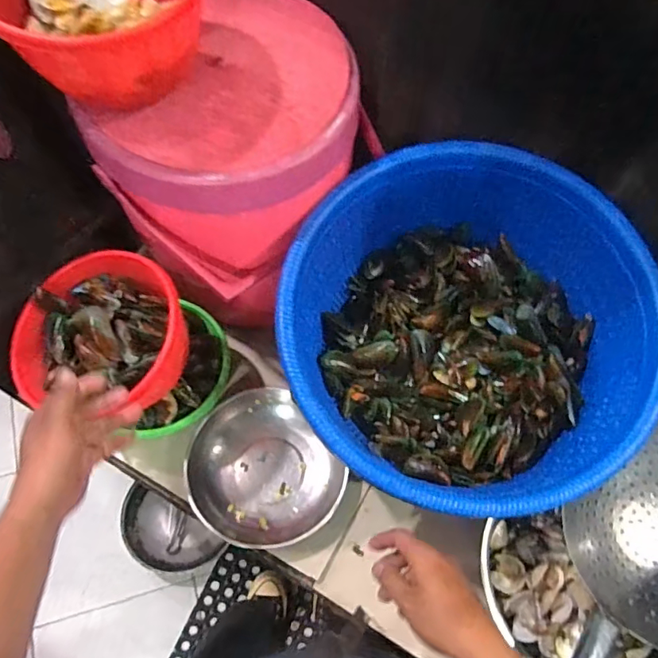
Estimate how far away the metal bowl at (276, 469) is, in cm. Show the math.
Edges: (215, 408), (313, 534)
True span ≈ 25.2 cm
Apparent span = √((313 - 215)² + (534 - 408)²) = 160 px
Focal length ≈ 510 px
Depth = focal length · true span / apparent span = 510 · 25.2 / 160 = 80.3 cm
